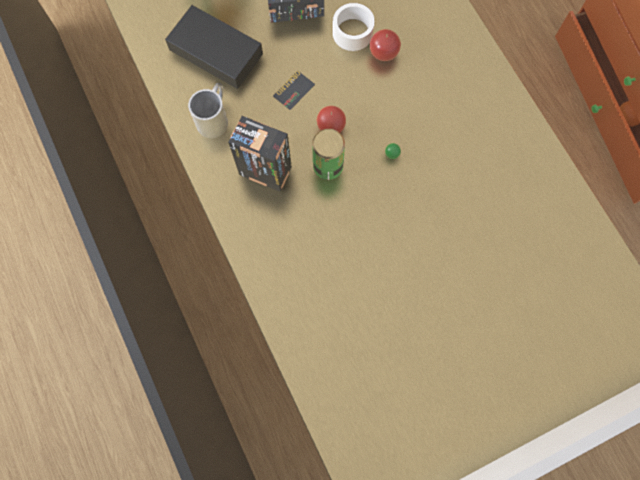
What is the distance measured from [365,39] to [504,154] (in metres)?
0.401

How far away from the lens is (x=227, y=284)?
210.9 cm

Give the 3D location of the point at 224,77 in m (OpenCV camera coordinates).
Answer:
(-0.212, -0.361, 1.495)

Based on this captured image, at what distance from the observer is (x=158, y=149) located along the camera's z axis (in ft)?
7.334

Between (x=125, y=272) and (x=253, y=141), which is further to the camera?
(x=125, y=272)

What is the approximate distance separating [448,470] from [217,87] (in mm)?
905

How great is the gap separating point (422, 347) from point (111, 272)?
0.629 metres

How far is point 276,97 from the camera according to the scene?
150.6 centimetres

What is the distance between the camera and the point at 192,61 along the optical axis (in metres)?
1.520

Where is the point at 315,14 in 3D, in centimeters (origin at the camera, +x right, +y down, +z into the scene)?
(-1.0, -51.9, 155.1)

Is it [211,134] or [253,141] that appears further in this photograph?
[211,134]

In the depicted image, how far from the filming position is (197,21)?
4.948 ft

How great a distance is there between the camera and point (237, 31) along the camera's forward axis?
1.500 meters

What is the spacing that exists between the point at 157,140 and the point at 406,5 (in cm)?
102.7

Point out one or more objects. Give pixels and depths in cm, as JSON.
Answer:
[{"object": "box", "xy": [214, 46], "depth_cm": 149.0}]

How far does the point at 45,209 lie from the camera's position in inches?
85.83

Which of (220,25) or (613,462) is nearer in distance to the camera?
(220,25)

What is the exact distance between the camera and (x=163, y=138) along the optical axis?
7.370 feet
